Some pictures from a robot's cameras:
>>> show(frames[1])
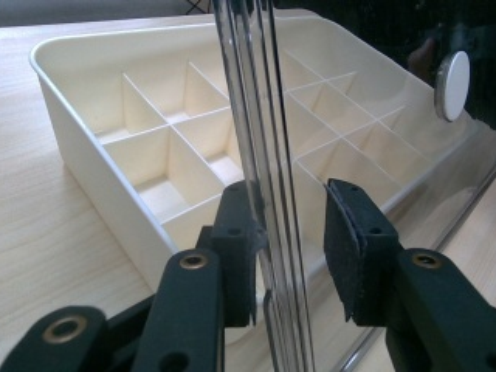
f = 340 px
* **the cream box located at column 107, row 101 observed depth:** 249 millimetres
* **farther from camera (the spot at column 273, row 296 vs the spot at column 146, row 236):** the spot at column 146, row 236
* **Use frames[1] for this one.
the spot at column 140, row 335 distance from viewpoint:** 68 millimetres
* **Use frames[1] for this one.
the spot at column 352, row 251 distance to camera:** 78 millimetres
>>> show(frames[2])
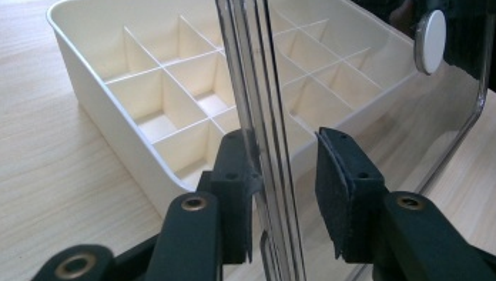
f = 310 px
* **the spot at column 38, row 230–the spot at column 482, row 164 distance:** 419 millimetres
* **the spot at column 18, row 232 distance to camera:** 193 millimetres
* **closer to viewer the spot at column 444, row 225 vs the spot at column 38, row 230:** the spot at column 444, row 225
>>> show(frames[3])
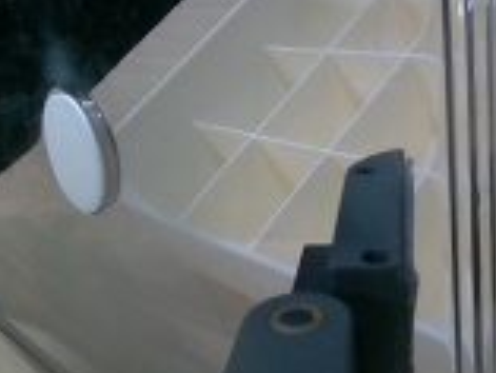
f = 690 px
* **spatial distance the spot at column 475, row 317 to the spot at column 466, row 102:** 28 millimetres
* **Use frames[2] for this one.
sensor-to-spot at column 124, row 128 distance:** 182 millimetres
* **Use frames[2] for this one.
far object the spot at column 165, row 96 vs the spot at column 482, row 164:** the spot at column 482, row 164
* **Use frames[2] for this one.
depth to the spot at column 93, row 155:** 238 millimetres
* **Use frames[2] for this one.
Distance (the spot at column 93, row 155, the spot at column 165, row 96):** 72 millimetres
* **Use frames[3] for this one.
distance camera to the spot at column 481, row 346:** 86 millimetres
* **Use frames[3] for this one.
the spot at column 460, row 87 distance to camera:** 77 millimetres
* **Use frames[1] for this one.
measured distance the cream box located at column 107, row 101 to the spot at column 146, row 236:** 141 millimetres
